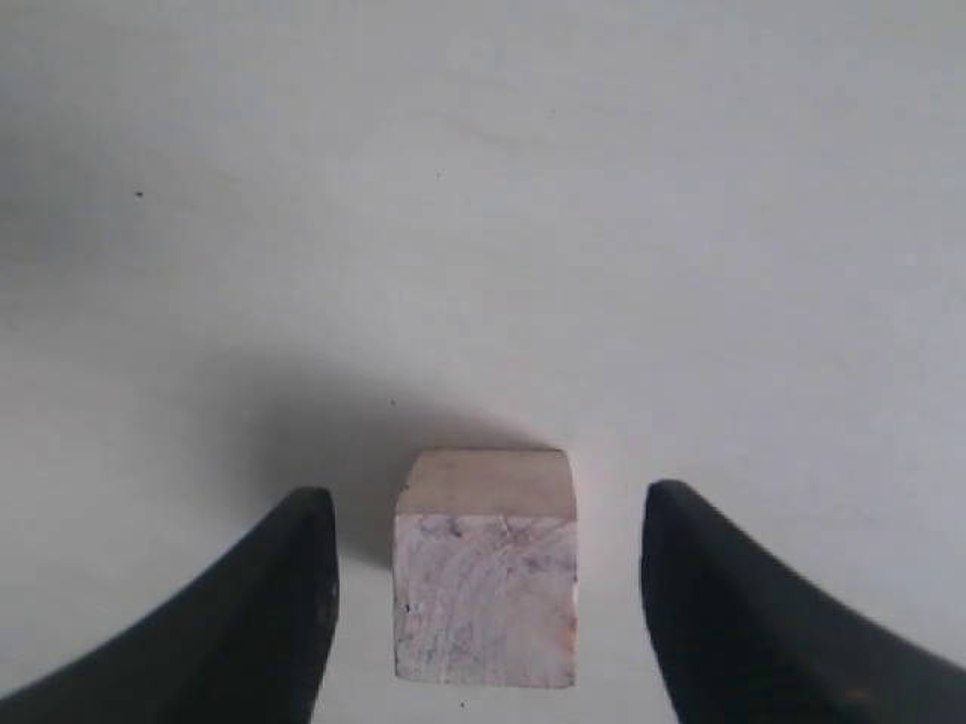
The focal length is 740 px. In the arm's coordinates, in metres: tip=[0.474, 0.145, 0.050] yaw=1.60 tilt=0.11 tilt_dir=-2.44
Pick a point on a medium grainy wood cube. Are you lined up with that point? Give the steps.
Medium grainy wood cube: pixel (485, 554)
Spot straight below the gripper: (502, 387)
Gap right in the image: about -0.002 m
Gap up in the image: about -0.021 m
Image right, in the arm's axes = (cos(yaw), sin(yaw)) = (cos(1.60), sin(1.60)) = (-0.029, 1.000)
Image up, in the arm's axes = (-sin(yaw), cos(yaw)) = (-1.000, -0.029)
Move = gap right * image right + gap up * image up = -0.002 * (-0.029, 1.000) + (-0.021) * (-1.000, -0.029) = (0.021, -0.001) m
Target = tip + move = (0.474, 0.145) + (0.021, -0.001) = (0.495, 0.144) m
Length of the move = sqrt(0.021^2 + (-0.001)^2) = 0.021 m
Lined up (within 0.02 m)? 0.021 >= 0.02, so no
